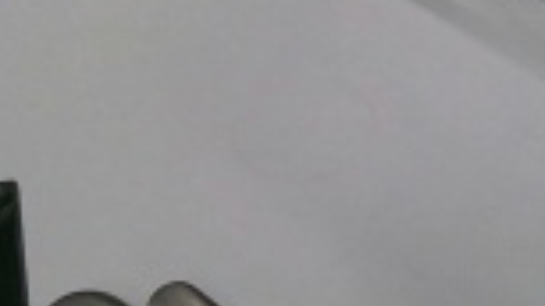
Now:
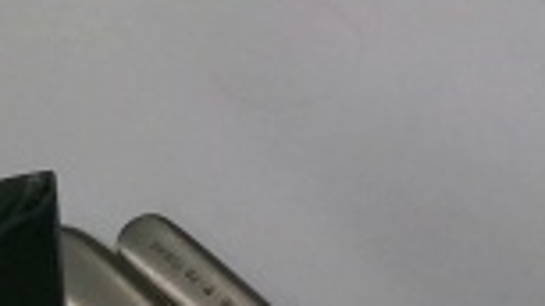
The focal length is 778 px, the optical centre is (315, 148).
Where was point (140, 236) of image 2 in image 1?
[168, 303]
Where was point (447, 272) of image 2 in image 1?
out of view
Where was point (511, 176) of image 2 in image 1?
[513, 249]
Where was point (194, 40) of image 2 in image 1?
[219, 116]
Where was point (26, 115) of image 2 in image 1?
[64, 185]
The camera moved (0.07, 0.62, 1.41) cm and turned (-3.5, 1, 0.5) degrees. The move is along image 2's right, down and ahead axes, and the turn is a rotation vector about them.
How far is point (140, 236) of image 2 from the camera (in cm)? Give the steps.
Same point in image 1: (168, 303)
Lens distortion: small
Corrected for the turn = (168, 303) rotated by (3.5, -1, -0.5) degrees = (157, 256)
Disparity in y = 256 − 236 = 20 px
Pixels from centre = 256 − 148 = 108 px
Depth = (focal length × move down − pixels from centre × move ahead) ÷ disparity = (778 × 0.62 − 108 × 1.41) ÷ 20 = (482.36 − 152.28) ÷ 20 = 330.08 ÷ 20 = 16.5 cm
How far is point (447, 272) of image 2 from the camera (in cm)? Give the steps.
Same point in image 1: out of view, so can't triangulate
Depth by eye ≈ 15.2 cm
